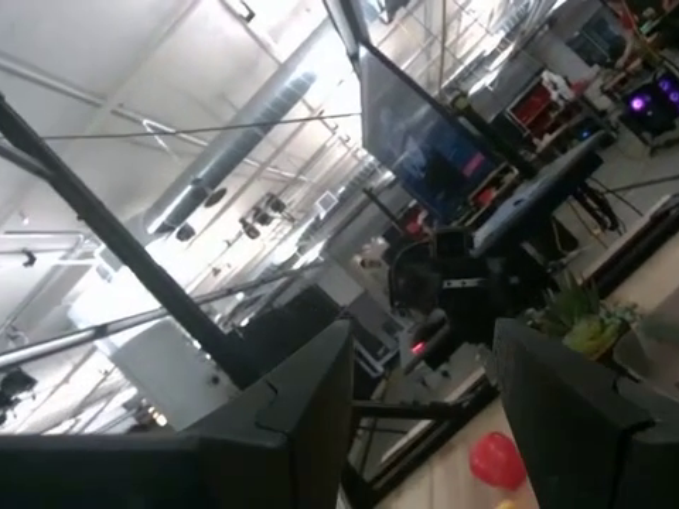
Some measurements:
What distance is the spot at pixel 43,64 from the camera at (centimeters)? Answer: Approximately 249.3 centimeters.
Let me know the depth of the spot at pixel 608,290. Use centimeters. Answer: Approximately 69.1 centimeters.
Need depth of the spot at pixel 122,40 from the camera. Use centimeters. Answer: Approximately 272.7 centimeters.
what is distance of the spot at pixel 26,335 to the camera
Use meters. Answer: Approximately 3.900 meters.
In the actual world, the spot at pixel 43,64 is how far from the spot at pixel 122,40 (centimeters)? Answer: Approximately 44.2 centimeters.
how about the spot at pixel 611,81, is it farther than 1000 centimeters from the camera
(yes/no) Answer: No.
